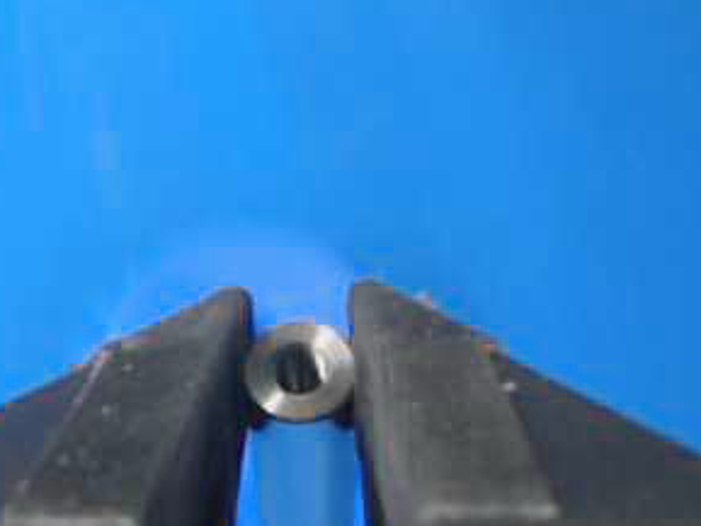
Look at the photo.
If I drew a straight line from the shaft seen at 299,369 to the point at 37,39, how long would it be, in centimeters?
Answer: The 3D distance between the shaft seen at 299,369 and the point at 37,39 comes to 24.8 cm.
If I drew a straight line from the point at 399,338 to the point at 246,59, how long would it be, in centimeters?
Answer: The 3D distance between the point at 399,338 and the point at 246,59 comes to 24.9 cm.
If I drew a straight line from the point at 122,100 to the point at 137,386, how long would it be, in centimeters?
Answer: The 3D distance between the point at 122,100 and the point at 137,386 comes to 25.0 cm.
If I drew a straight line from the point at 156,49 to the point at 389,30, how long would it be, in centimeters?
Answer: The 3D distance between the point at 156,49 and the point at 389,30 comes to 5.7 cm.
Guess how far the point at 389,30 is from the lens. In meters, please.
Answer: In this image, the depth of the point at 389,30 is roughly 0.383 m.
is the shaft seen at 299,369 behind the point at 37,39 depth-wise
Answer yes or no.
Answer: no
